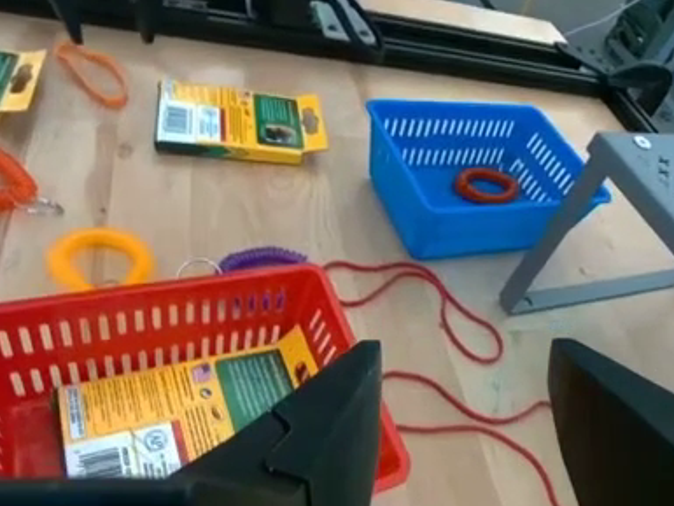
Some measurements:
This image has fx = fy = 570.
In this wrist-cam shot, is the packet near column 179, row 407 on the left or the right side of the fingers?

left

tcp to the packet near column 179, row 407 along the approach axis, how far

4.6 inches

